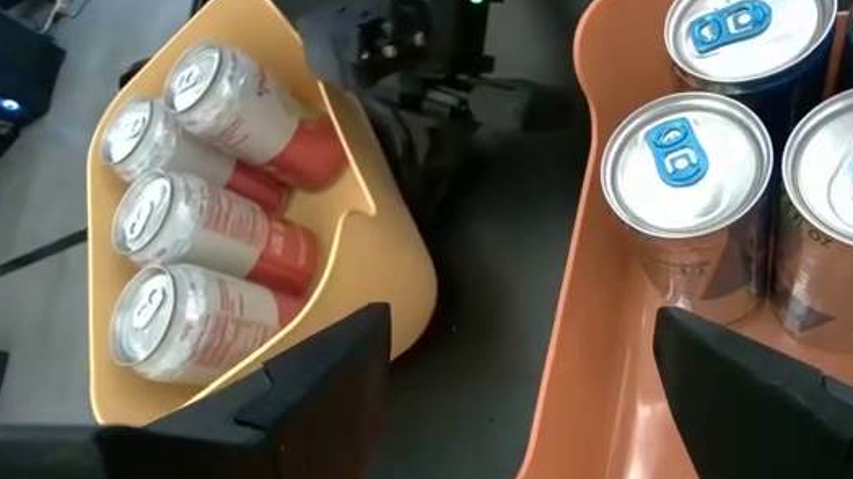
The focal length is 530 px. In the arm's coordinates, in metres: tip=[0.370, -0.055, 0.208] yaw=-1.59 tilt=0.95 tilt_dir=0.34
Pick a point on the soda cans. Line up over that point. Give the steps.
Soda cans: pixel (708, 173)
Where the gripper would land: (599, 391)
Error right in the picture: about 0.043 m
Error up in the picture: about 0.061 m
Picture right, in the arm's axes = (cos(yaw), sin(yaw)) = (cos(-1.59), sin(-1.59)) = (-0.019, -1.000)
Picture up, in the arm's axes = (-sin(yaw), cos(yaw)) = (1.000, -0.019)
Move = error right * picture right + error up * picture up = 0.043 * (-0.019, -1.000) + 0.061 * (1.000, -0.019) = (0.060, -0.044) m
Target = tip + move = (0.370, -0.055) + (0.060, -0.044) = (0.430, -0.099) m
Distance to move = sqrt(0.060^2 + (-0.044)^2) = 0.074 m
Lined up to begin with (within 0.02 m)? 0.074 >= 0.02, so no
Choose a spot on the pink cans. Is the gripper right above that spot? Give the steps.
Pink cans: pixel (214, 261)
Where the gripper would land: (599, 391)
Error right in the picture: about -0.238 m
Error up in the picture: about 0.113 m
Picture right, in the arm's axes = (cos(yaw), sin(yaw)) = (cos(-1.59), sin(-1.59)) = (-0.019, -1.000)
Picture up, in the arm's axes = (-sin(yaw), cos(yaw)) = (1.000, -0.019)
Move = error right * picture right + error up * picture up = -0.238 * (-0.019, -1.000) + 0.113 * (1.000, -0.019) = (0.118, 0.236) m
Target = tip + move = (0.370, -0.055) + (0.118, 0.236) = (0.488, 0.181) m
Distance to move = sqrt(0.118^2 + 0.236^2) = 0.264 m
Lined up (within 0.02 m)? 0.264 >= 0.02, so no
